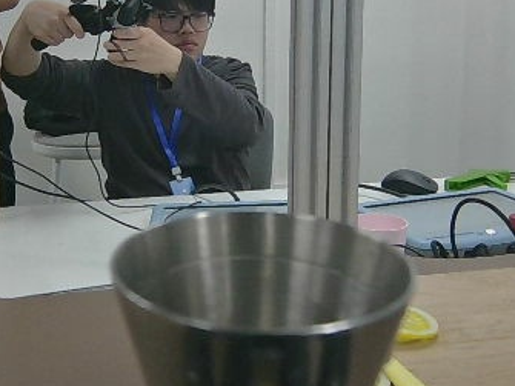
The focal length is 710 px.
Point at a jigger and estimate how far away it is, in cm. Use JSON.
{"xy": [302, 351], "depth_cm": 15.4}
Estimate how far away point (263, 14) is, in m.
2.602
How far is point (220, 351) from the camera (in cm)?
15.6
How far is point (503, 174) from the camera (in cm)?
144.0
